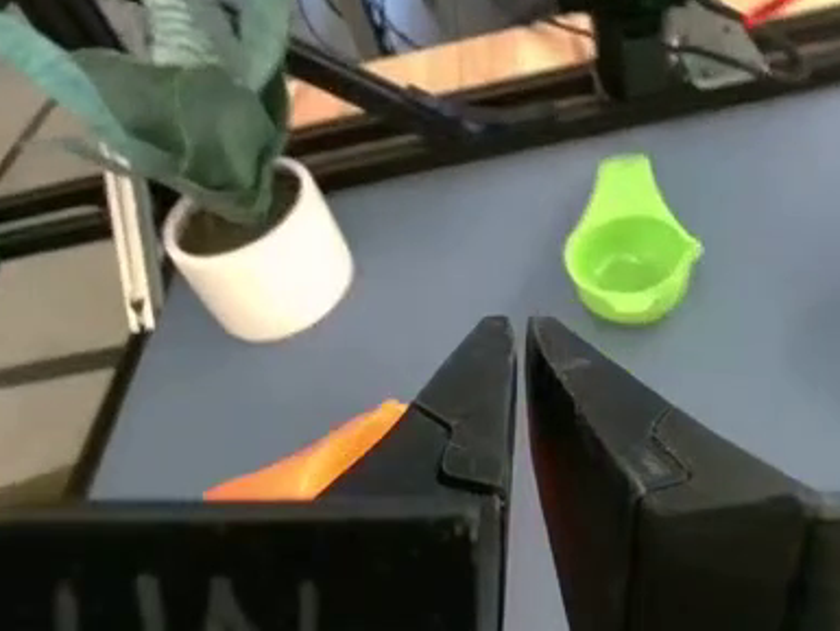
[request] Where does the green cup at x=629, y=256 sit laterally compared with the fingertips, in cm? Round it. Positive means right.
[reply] 8
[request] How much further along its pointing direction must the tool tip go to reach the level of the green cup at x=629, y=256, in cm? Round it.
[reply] 28
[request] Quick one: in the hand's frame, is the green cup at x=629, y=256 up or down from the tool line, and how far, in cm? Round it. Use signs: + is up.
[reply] -10
